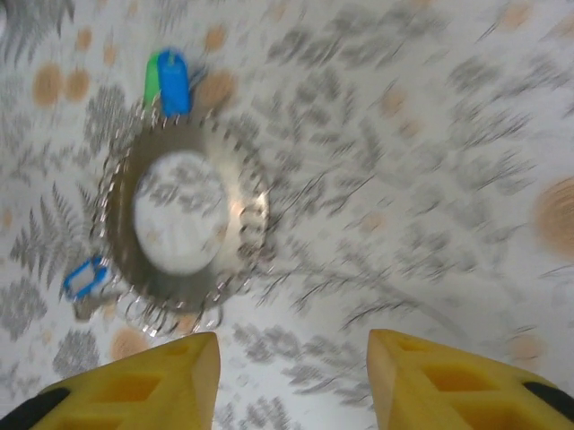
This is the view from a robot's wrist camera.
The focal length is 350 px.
Does the camera see point (13, 150) from a shorter distance than point (299, 135)?
No
What distance separates point (222, 391) from point (13, 150) (centimeters)?
30.1 cm
How far from point (239, 165) is point (517, 193) (centimeters)?
15.7 cm
Give me the range from the camera to point (222, 391). (Unit: centimeters)
22.7 cm
Which is the more distant of point (239, 165) and point (466, 236)?
Point (239, 165)
depth of point (76, 204)
(Unit: centimeters)
29.1 cm
How far back from the lens is point (517, 193) (centimeters)?
16.8 cm
